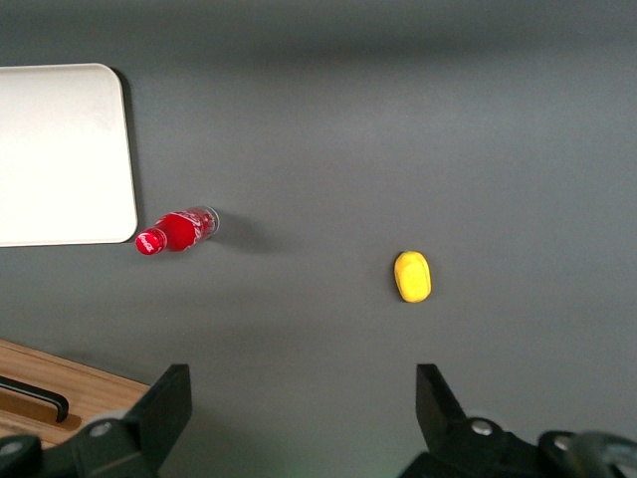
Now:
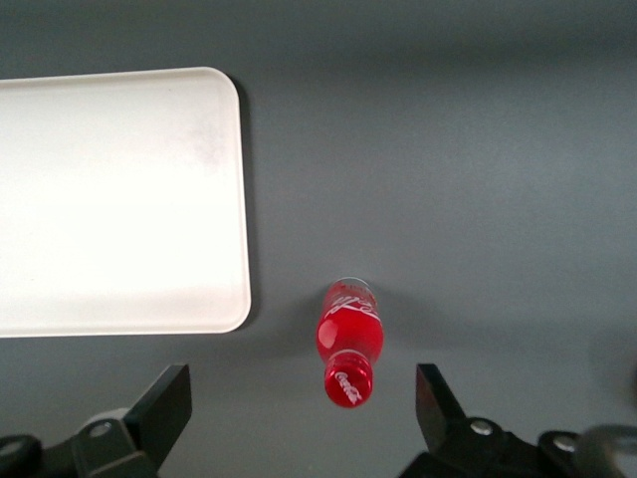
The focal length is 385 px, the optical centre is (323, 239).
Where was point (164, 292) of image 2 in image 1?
[79, 216]
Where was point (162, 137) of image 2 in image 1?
[72, 111]
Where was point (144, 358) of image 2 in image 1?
[68, 261]
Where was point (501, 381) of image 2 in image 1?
[304, 275]
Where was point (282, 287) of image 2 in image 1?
[157, 212]
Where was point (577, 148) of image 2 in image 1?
[346, 120]
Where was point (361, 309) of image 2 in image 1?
[180, 215]
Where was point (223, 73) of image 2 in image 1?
[108, 67]
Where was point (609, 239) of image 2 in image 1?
[369, 180]
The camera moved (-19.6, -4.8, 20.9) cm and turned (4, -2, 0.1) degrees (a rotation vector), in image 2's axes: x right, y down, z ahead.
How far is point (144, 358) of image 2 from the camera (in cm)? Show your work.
Same point in image 1: (68, 261)
Lens distortion: small
Without the rotation = (68, 261) rotated by (-4, 2, -0.1) degrees = (85, 288)
Disparity in y = 288 - 358 = -70 px
Pixels from centre = 288 - 239 = 49 px
Depth = (focal length * move down - pixels from centre * move ahead) / disparity = (385 * (-4.8) - 49 * 20.9) / (-70) = (-1848 - 1024.1) / (-70) = -2872.1 / (-70) = 41.0 cm
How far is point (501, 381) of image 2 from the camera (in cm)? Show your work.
Same point in image 1: (304, 275)
Lens distortion: small
Without the rotation = (304, 275) rotated by (-4, 2, -0.1) degrees = (317, 302)
Disparity in x = 317 - 501 = -184 px
Pixels from centre = 317 - 323 = -6 px
Depth = (focal length * move right - pixels from centre * move ahead) / disparity = (385 * (-19.6) - (-6) * 20.9) / (-184) = (-7546 - (-125.4)) / (-184) = -7420.6 / (-184) = 40.3 cm
